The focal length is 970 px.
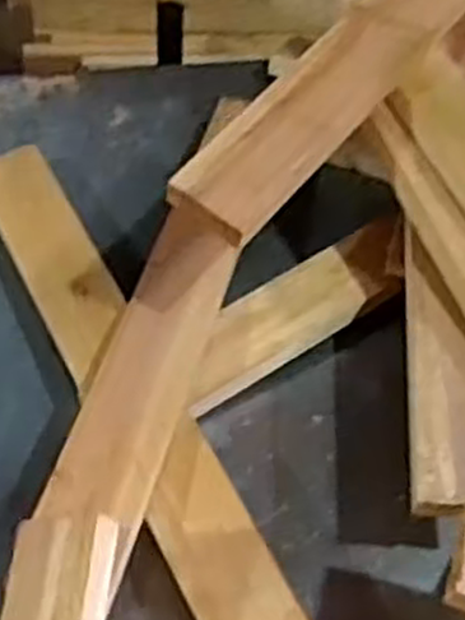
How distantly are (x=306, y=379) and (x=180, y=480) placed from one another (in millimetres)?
157

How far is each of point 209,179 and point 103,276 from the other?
159 millimetres

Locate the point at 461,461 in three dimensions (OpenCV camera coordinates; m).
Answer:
(0.144, 0.095, 0.598)

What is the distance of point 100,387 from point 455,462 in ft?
0.779

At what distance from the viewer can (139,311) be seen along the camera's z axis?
702 millimetres

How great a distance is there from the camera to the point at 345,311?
73.6 cm

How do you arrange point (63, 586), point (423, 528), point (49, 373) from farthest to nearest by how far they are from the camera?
point (49, 373)
point (423, 528)
point (63, 586)

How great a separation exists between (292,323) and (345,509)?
14.7 cm

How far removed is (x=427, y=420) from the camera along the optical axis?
2.032 ft

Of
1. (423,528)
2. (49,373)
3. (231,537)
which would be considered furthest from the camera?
(49,373)

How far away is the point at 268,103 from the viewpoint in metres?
0.667

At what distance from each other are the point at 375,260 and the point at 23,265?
274 mm

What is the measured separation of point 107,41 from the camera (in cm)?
126.5

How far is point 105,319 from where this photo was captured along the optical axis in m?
0.725

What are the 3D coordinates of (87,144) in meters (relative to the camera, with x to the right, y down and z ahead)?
(-0.132, -0.149, 0.903)

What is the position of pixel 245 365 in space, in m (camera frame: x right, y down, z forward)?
(0.009, 0.041, 0.712)

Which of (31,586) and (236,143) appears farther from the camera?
(236,143)

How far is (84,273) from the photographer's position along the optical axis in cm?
75.4

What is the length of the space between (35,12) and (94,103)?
1.131 ft

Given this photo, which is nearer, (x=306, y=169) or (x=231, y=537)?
(x=231, y=537)

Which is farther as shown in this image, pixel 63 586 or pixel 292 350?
pixel 292 350

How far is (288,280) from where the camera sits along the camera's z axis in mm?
747

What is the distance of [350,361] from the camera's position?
747 mm
